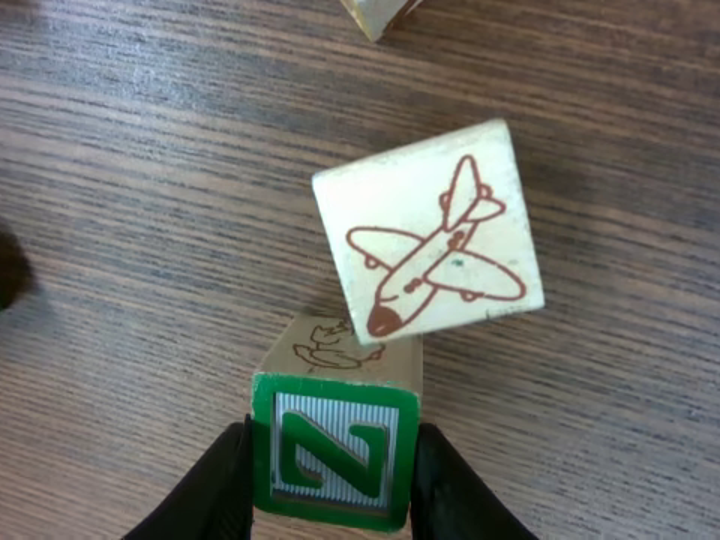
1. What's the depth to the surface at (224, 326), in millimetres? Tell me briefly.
The surface at (224, 326) sits 117 mm from the camera.
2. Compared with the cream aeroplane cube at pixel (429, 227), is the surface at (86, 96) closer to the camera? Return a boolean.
False
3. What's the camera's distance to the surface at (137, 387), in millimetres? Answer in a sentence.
In this image, the depth of the surface at (137, 387) is roughly 125 mm.
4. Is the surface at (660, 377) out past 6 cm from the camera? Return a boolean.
True
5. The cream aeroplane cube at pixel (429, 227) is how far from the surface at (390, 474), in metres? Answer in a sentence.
As the crow flies, the surface at (390, 474) to the cream aeroplane cube at pixel (429, 227) is 0.04 m.
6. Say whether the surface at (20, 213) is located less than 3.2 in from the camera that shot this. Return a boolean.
False
